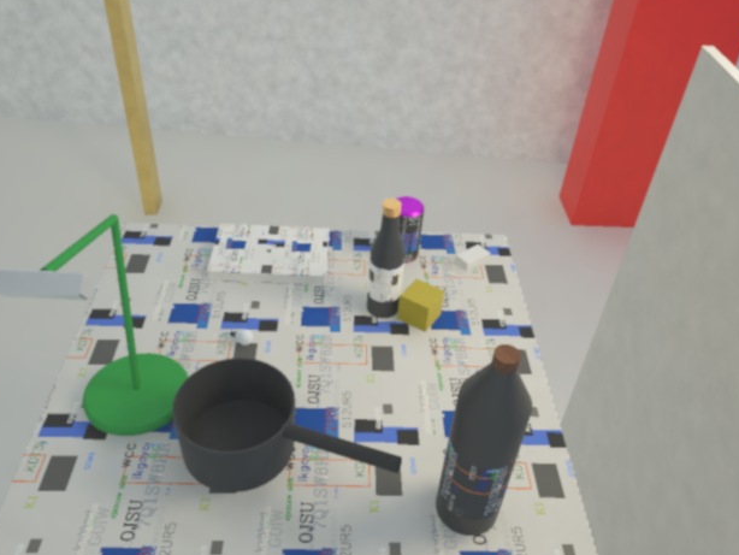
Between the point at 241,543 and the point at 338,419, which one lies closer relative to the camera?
the point at 241,543

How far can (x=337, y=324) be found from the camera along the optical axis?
1224 millimetres

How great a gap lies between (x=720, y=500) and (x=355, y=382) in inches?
24.65

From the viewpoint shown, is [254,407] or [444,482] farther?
[254,407]

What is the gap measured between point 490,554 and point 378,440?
0.23m

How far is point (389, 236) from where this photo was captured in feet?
3.74

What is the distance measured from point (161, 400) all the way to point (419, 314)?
1.484 feet

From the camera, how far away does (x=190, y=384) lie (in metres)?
0.99

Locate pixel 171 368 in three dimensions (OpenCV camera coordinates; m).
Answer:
(-0.319, 0.147, 1.099)

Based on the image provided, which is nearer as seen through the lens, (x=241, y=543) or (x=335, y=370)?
(x=241, y=543)

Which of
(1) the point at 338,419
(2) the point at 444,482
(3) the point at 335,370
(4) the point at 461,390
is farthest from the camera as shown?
(3) the point at 335,370

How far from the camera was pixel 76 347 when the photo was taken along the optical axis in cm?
114.8

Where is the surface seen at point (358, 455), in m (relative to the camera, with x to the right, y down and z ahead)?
(-0.015, 0.230, 0.884)

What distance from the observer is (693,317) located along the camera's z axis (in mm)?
1217

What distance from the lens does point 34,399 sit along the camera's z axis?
2228 mm

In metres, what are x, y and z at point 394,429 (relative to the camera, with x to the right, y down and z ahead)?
(0.038, 0.234, 1.055)

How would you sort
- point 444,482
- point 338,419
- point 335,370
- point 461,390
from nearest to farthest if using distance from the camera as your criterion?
point 461,390
point 444,482
point 338,419
point 335,370

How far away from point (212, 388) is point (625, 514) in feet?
3.17

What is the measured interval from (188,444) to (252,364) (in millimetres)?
161

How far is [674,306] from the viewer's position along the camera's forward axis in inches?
50.63

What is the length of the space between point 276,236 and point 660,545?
3.142 feet

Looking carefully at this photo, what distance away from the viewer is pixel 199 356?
114.7 centimetres

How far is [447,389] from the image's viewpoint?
112.2cm
